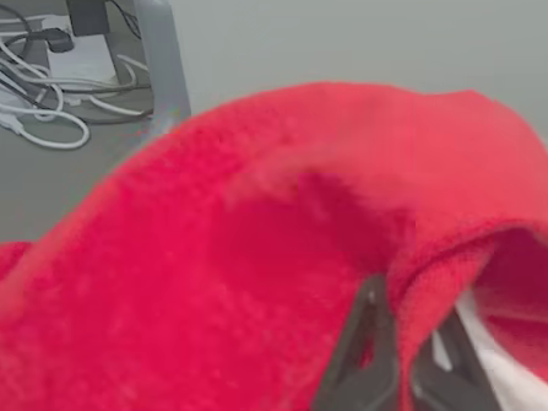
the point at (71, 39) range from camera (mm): 1135
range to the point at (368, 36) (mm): 628
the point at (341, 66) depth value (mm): 667
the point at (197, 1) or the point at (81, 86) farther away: point at (81, 86)
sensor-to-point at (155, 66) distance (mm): 805
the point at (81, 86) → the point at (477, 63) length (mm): 685
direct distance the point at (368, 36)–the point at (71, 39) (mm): 672
